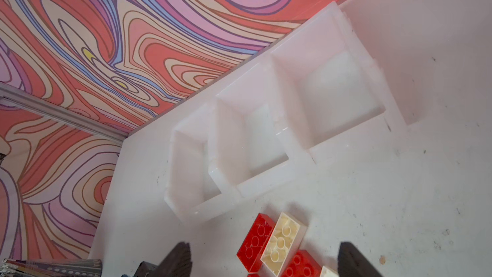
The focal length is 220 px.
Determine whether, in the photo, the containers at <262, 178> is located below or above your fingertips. above
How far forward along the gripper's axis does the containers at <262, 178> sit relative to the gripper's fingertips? 187 mm
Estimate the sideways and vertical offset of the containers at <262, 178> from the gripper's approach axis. right 5 mm, down 112 mm
